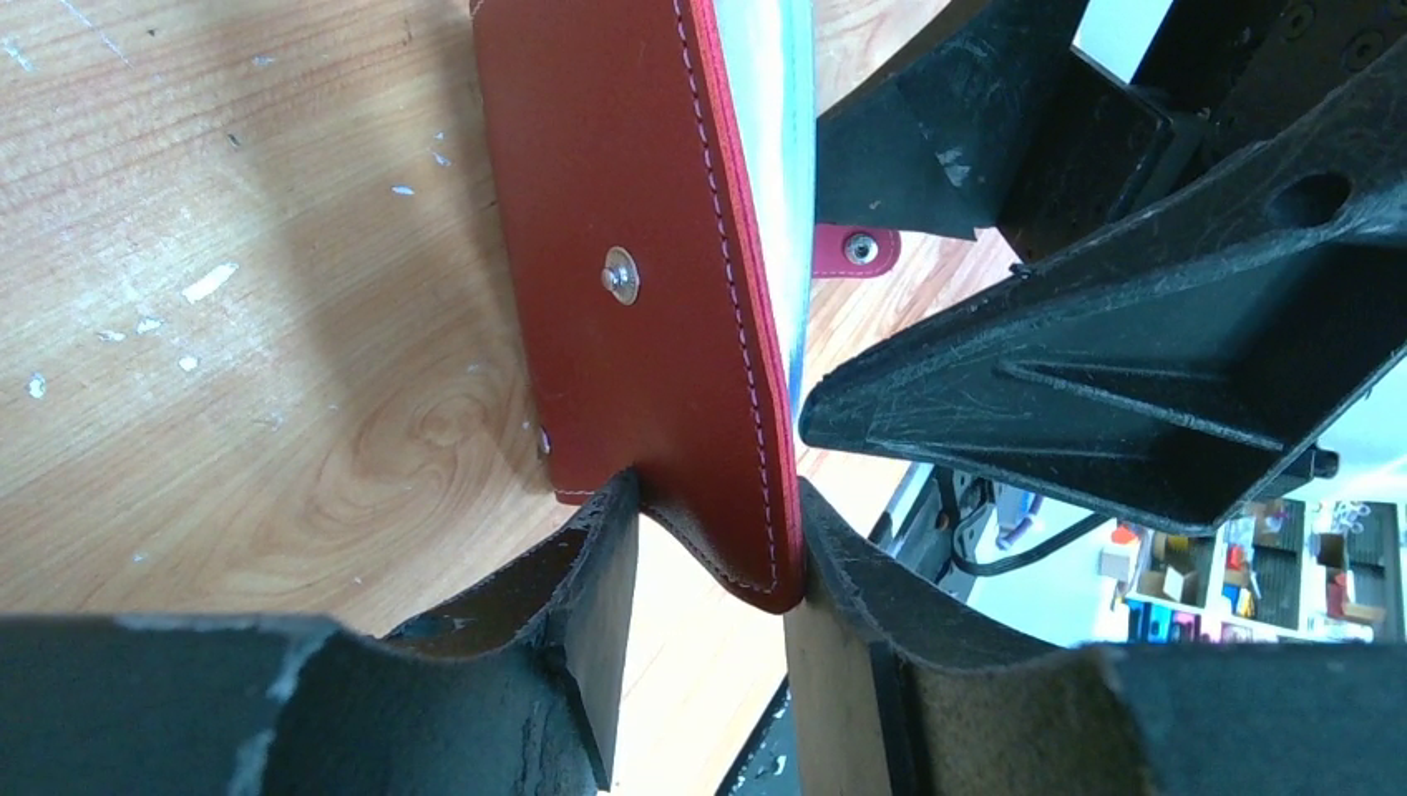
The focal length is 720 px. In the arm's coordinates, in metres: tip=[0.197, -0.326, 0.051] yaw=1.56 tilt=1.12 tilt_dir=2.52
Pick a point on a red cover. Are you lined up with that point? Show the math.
Red cover: pixel (608, 106)
Spot straight below the gripper: (570, 466)
Gap right in the picture ≈ -0.035 m (measured parallel to the ground, though from here the point appears right of the landing spot)
Gap up in the picture ≈ 0.068 m
Picture right, in the arm's axes = (cos(yaw), sin(yaw)) = (cos(1.56), sin(1.56)) = (0.011, 1.000)
Picture up, in the arm's axes = (-sin(yaw), cos(yaw)) = (-1.000, 0.011)
Move = gap right × picture right + gap up × picture up = -0.035 × (0.011, 1.000) + 0.068 × (-1.000, 0.011) = (-0.068, -0.034) m
New position = tip + move = (0.197, -0.326) + (-0.068, -0.034) = (0.129, -0.360) m
Length of the move = √((-0.068)² + (-0.034)²) = 0.076 m
Lined up (within 0.02 m)? 0.076 ≥ 0.02, so no
